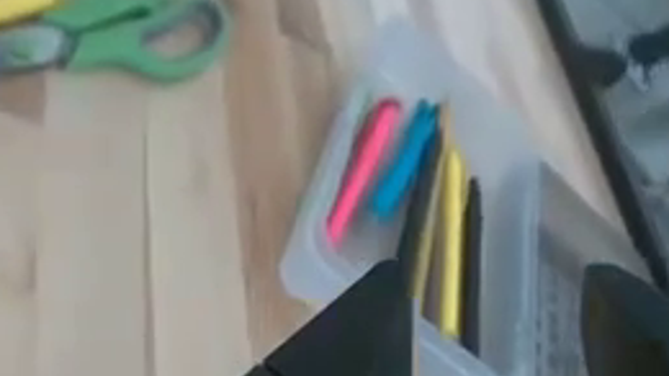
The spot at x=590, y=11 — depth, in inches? 163.9 inches
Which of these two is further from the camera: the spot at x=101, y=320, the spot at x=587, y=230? the spot at x=587, y=230
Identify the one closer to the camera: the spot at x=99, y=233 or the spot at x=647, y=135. the spot at x=99, y=233
